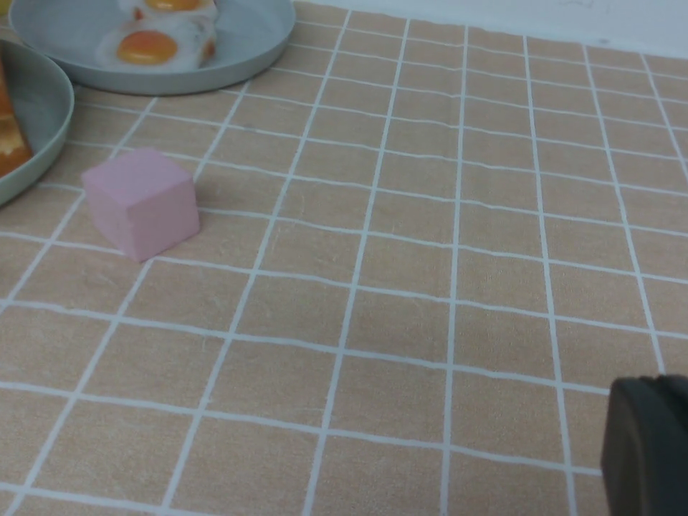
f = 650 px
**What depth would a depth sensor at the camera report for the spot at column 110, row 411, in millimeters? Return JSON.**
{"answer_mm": 254}

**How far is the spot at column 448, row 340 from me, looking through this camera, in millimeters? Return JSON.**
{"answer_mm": 287}

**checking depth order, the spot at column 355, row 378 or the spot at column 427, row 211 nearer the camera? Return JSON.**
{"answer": "spot at column 355, row 378"}

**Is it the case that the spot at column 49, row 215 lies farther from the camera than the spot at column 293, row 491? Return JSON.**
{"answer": true}

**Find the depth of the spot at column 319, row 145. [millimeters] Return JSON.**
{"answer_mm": 392}

